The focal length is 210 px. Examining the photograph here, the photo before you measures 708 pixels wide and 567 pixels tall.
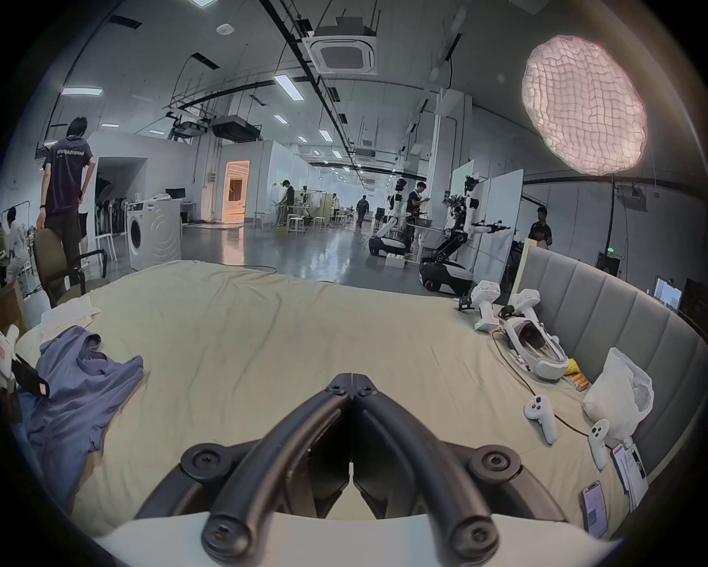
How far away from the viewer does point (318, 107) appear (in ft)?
16.207

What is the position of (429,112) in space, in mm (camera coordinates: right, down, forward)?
(2271, -5189, 4702)

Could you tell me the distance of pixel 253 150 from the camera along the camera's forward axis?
5577 millimetres

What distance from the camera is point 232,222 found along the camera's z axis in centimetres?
610.7

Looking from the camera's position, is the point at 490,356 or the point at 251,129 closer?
the point at 490,356

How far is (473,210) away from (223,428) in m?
2.665

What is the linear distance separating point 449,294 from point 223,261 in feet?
10.111

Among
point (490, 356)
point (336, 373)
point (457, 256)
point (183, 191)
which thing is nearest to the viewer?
point (336, 373)

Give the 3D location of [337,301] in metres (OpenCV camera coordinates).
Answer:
(-0.062, 0.063, 0.772)

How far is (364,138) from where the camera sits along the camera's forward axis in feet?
20.599

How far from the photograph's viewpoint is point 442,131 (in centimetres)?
445.8

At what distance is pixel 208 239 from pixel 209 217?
320.9 centimetres

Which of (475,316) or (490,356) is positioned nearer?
(490,356)

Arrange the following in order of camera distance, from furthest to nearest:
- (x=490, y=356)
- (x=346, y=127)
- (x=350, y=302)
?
(x=346, y=127) → (x=350, y=302) → (x=490, y=356)

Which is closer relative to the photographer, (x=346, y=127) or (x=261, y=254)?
(x=261, y=254)

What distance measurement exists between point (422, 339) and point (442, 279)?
6.550ft

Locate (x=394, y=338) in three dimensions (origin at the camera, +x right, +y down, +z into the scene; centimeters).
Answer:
(11.6, 15.7, 58.4)

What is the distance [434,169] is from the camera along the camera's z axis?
16.005 feet

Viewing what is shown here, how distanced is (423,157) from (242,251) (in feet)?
19.990

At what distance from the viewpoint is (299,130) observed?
5.834m

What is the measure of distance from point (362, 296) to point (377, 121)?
24.348 ft

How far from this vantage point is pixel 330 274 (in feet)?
8.688

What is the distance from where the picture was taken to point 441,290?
7.991 feet
